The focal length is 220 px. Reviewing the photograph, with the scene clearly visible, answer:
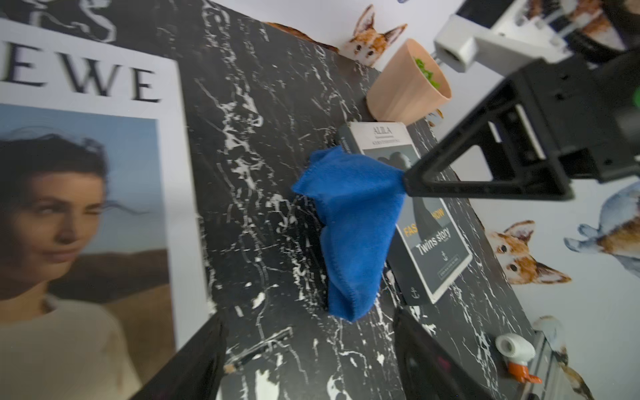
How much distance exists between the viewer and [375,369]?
10.01 inches

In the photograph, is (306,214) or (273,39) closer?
(306,214)

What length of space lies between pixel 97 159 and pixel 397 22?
60.3 centimetres

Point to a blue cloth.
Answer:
[353,235]

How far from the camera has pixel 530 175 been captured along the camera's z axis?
0.423 ft

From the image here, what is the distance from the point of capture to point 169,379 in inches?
2.45

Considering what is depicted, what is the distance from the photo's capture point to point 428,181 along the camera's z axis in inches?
6.39

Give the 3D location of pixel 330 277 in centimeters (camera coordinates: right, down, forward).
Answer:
(1.6, 7.8, 22.7)

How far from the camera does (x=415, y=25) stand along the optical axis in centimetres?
53.8

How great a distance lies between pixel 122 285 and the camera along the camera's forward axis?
0.164 m

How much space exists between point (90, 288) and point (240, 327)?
0.359 ft

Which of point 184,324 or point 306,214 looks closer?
point 184,324

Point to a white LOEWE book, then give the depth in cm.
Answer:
(86, 172), 17.3 cm

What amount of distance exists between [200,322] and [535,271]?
0.748 metres

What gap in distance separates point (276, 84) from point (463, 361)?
49.7cm

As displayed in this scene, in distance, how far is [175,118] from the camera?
0.231 meters

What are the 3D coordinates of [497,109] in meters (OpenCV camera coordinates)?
(0.113, -0.050, 0.138)

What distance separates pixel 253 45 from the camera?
0.343m

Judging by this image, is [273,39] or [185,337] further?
[273,39]
